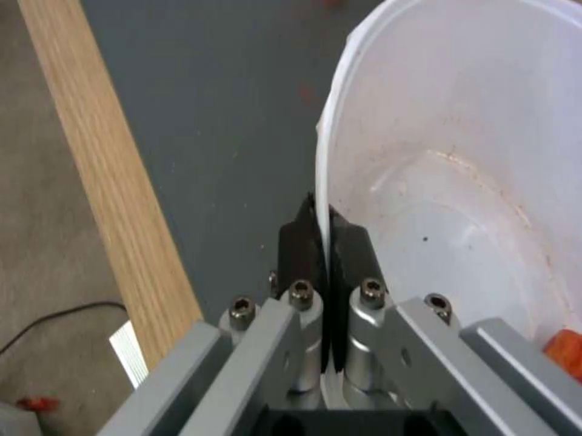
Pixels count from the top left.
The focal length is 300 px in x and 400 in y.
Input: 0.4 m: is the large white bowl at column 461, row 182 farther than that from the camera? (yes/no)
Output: no
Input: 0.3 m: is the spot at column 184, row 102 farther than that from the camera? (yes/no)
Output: no
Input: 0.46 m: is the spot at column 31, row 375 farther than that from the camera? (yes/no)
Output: yes
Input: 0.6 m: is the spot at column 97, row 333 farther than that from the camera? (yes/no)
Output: yes
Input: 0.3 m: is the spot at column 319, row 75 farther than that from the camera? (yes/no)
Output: no
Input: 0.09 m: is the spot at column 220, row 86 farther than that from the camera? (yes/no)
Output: yes
